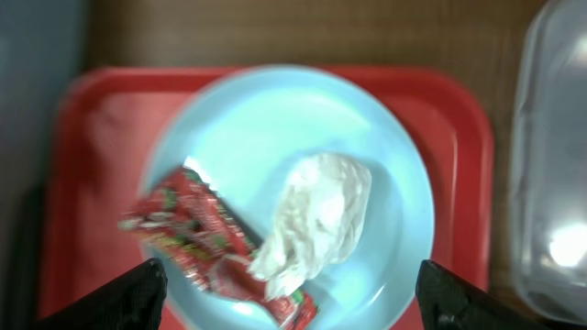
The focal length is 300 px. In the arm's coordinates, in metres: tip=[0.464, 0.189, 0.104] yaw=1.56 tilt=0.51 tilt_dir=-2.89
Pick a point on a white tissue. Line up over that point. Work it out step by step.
White tissue: at (318, 218)
Going straight down, the gripper lands at: (311, 230)
Error right in the image ≈ 0.004 m
Error up in the image ≈ 0.007 m
Image right, in the arm's axes = (cos(yaw), sin(yaw)) = (cos(1.56), sin(1.56)) = (0.011, 1.000)
Image up, in the arm's axes = (-sin(yaw), cos(yaw)) = (-1.000, 0.011)
Move = error right · image right + error up · image up = 0.004 · (0.011, 1.000) + 0.007 · (-1.000, 0.011) = (-0.007, 0.004) m
New position = tip + move = (0.464, 0.189) + (-0.007, 0.004) = (0.457, 0.193) m
Length of the move = √((-0.007)² + 0.004²) = 0.008 m
Already lined up (within 0.02 m)? 0.008 < 0.02, so yes
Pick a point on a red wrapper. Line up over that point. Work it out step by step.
Red wrapper: at (178, 220)
Going straight down, the gripper lands at: (311, 230)
Error right in the image ≈ -0.090 m
Error up in the image ≈ 0.003 m
Image right, in the arm's axes = (cos(yaw), sin(yaw)) = (cos(1.56), sin(1.56)) = (0.011, 1.000)
Image up, in the arm's axes = (-sin(yaw), cos(yaw)) = (-1.000, 0.011)
Move = error right · image right + error up · image up = -0.090 · (0.011, 1.000) + 0.003 · (-1.000, 0.011) = (-0.004, -0.090) m
New position = tip + move = (0.464, 0.189) + (-0.004, -0.090) = (0.460, 0.099) m
Length of the move = √((-0.004)² + (-0.090)²) = 0.090 m
Already lined up (within 0.02 m)? 0.090 ≥ 0.02, so no
